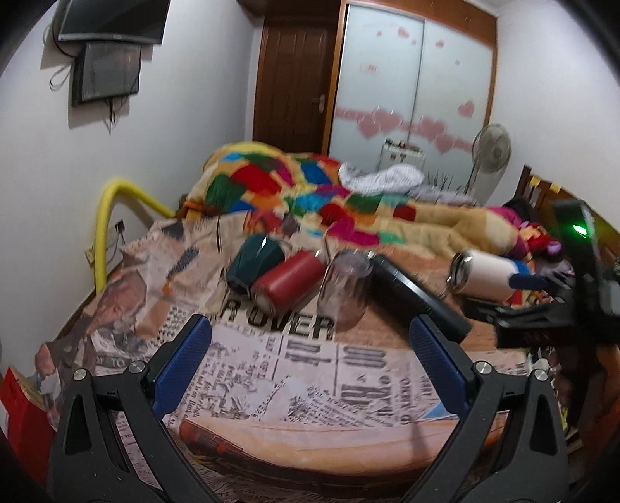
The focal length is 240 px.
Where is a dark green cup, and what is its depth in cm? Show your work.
Position in the image: (255, 263)
Endpoints: (228, 287), (274, 240)
Size in pixels = √((274 − 228)² + (287 − 240)²) = 66 px
True size ≈ 10.2 cm
Depth = focal length × true size / size in pixels = 240 × 10.2 / 66 = 37.1 cm
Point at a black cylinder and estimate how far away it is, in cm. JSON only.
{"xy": [418, 298], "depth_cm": 30.3}
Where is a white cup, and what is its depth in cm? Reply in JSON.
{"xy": [484, 277], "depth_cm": 33.8}
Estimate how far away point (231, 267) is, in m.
0.341
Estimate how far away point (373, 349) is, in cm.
29.9
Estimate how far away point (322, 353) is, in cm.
29.0
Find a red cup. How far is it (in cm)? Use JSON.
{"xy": [288, 284], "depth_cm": 32.4}
